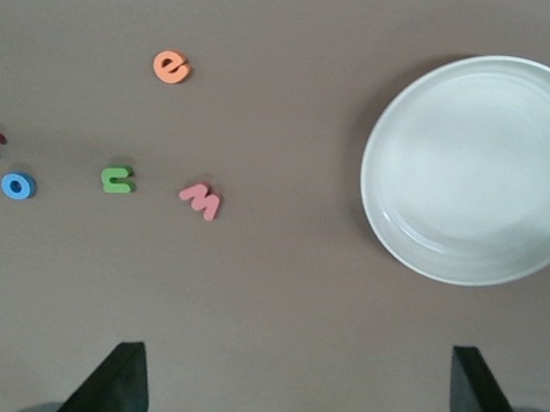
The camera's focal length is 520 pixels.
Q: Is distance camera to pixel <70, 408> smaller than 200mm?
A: yes
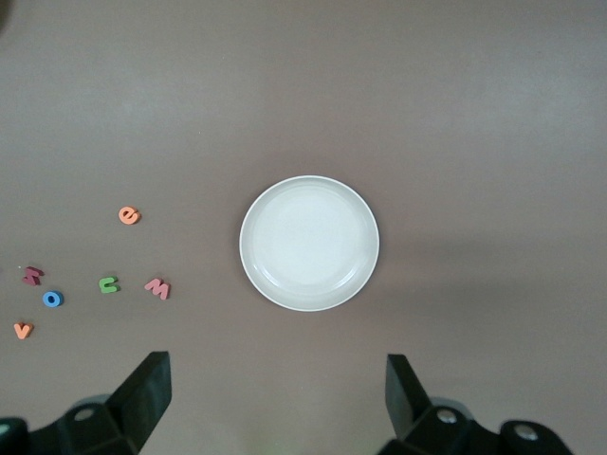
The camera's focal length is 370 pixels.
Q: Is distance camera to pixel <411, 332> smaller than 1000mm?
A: yes
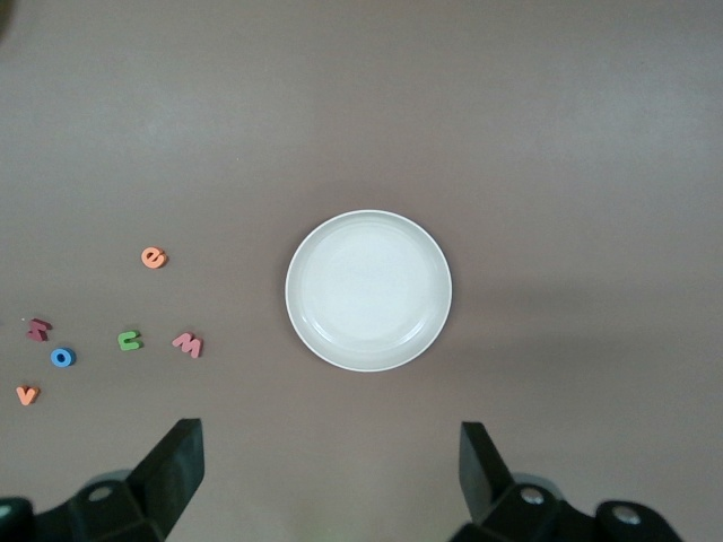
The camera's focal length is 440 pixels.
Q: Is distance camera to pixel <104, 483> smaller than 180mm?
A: yes
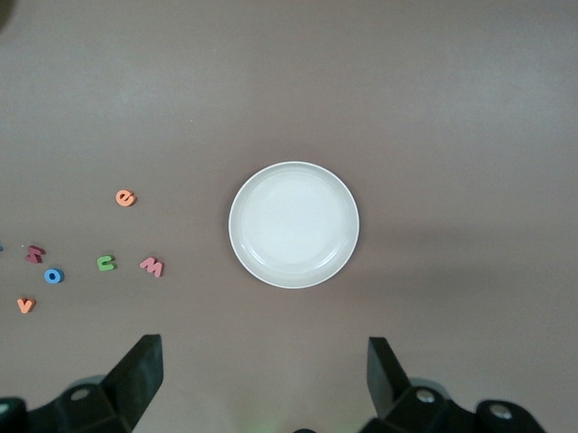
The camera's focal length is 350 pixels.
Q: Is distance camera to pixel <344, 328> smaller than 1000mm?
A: yes
